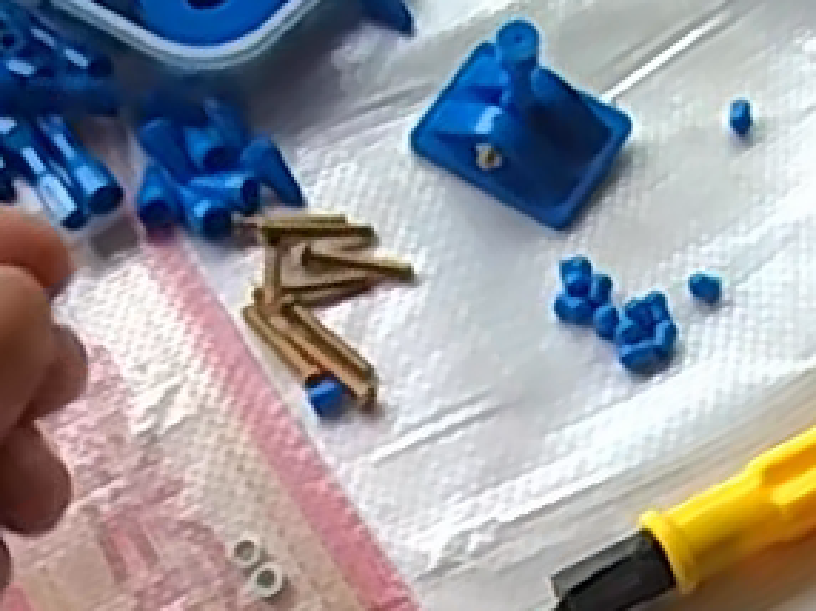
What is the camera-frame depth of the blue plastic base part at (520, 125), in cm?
38.2
